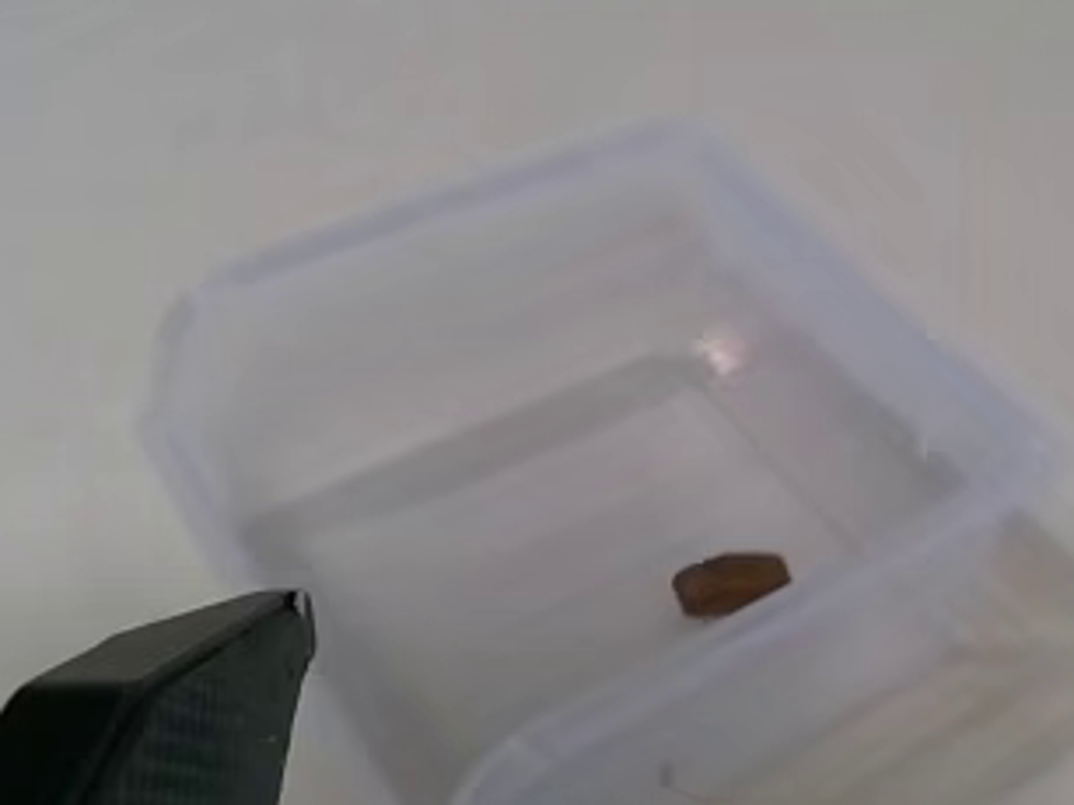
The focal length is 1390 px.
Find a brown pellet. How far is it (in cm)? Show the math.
Position in the image: (729, 579)
Edge pixels: (681, 604), (778, 556)
Size in the image = sqrt((778 - 681)**2 + (604 - 556)**2) = 108 px
True size ~ 1.8 cm
Distance from the camera = focal length * true size / size in the image = 1390 * 1.8 / 108 = 23.2 cm
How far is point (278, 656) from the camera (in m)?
0.098
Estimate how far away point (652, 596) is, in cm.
23.4
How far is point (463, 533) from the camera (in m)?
0.241
